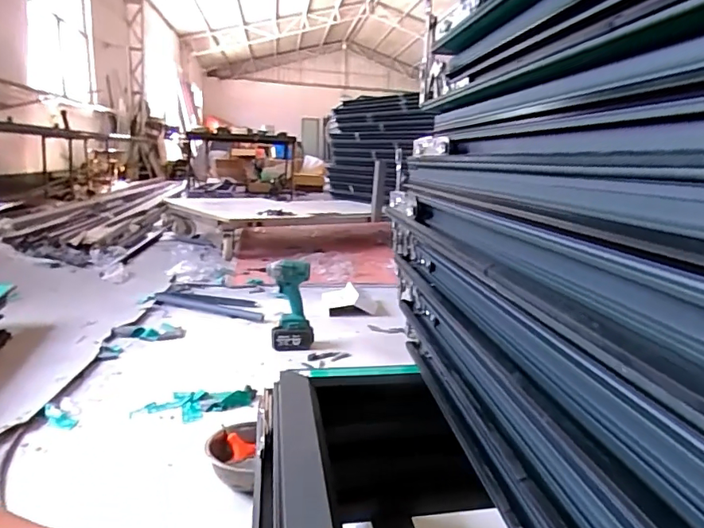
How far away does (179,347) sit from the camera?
5.125ft

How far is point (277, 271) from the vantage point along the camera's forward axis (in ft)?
4.838

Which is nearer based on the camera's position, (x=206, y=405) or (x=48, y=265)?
(x=206, y=405)

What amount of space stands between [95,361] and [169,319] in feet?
1.315

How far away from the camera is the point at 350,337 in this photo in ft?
5.584

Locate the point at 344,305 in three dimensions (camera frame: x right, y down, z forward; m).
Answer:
(-0.025, 0.154, 1.893)

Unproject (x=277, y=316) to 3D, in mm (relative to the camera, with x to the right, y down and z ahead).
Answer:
(-260, 183, 1816)

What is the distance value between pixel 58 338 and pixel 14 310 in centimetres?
37.9

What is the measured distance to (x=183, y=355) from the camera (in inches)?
59.52

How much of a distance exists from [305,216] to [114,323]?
1444 mm

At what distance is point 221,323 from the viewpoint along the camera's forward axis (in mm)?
1780

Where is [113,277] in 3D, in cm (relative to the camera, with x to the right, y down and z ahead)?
(-107.0, 6.3, 237.1)

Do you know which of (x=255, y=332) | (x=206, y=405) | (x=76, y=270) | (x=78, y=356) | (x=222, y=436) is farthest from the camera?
(x=76, y=270)

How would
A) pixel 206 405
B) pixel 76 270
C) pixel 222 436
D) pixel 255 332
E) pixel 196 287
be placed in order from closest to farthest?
pixel 222 436, pixel 206 405, pixel 255 332, pixel 196 287, pixel 76 270

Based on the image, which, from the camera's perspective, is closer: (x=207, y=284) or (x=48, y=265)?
(x=207, y=284)

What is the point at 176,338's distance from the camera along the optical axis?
161.2 centimetres

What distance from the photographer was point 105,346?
5.070ft

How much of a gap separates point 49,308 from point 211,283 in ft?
1.950

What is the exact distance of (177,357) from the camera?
1487 millimetres

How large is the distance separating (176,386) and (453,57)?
104.2 cm

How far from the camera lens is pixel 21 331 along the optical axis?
161.2cm

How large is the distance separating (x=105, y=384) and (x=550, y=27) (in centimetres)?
129.5
